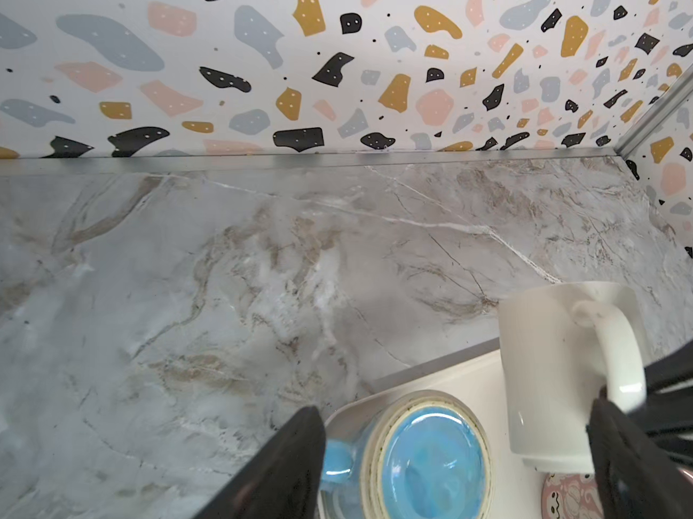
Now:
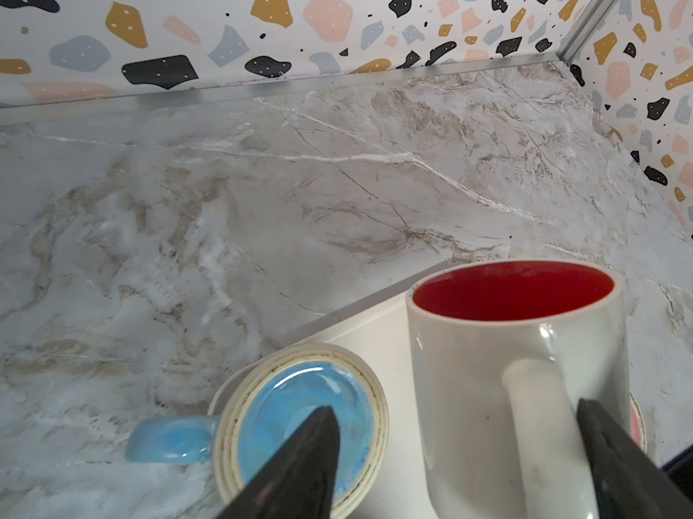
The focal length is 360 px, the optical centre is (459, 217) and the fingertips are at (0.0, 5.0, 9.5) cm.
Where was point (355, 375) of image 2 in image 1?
[471, 426]
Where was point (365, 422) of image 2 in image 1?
[479, 474]
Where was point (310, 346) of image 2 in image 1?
[430, 392]
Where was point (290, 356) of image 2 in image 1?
[422, 398]
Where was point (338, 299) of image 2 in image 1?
[422, 353]
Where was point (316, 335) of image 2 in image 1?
[408, 384]
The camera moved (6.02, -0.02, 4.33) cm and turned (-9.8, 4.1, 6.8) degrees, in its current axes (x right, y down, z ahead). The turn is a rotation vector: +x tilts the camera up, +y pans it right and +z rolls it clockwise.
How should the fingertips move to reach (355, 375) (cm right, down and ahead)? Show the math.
In image 1: (471, 426)
Lens distortion: small
With the camera's turn undone = (471, 426) rotated by (9.8, -4.1, -6.8) degrees = (465, 349)
Disparity in x = 465 − 355 = 110 px
Pixels from centre = 465 − 459 = 6 px
Depth = (focal length × move right − pixels from centre × move ahead) / disparity = (360 × 6.02 − 6 × 4.33) / 110 = (2167.2 − 25.98) / 110 = 2141.22 / 110 = 19.5 cm
Right of the camera ≈ -5.6 cm
Down from the camera ≈ 8.0 cm
From the fingertips = (right, down, depth) − fingertips = (-5.6, 8.0, 19.5) − (0.0, 5.0, 9.5) = (-5.6, 3.0, 10.0) cm
If I closed now, would that point be between the fingertips? no
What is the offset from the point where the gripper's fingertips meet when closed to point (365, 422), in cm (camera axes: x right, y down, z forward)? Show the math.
In image 1: (479, 474)
Lens distortion: small
With the camera's turn undone = (479, 474) rotated by (9.8, -4.1, -6.8) degrees = (476, 388)
Disparity in x = 476 − 365 = 111 px
Pixels from centre = 476 − 459 = 17 px
Depth = (focal length × move right − pixels from centre × move ahead) / disparity = (360 × 6.02 − 17 × 4.33) / 111 = (2167.2 − 73.61) / 111 = 2093.59 / 111 = 18.9 cm
Right of the camera ≈ -4.9 cm
Down from the camera ≈ 10.0 cm
From the fingertips = (right, down, depth) − fingertips = (-4.9, 10.0, 18.9) − (0.0, 5.0, 9.5) = (-4.9, 5.0, 9.4) cm
If I closed now, would that point be between the fingertips? no
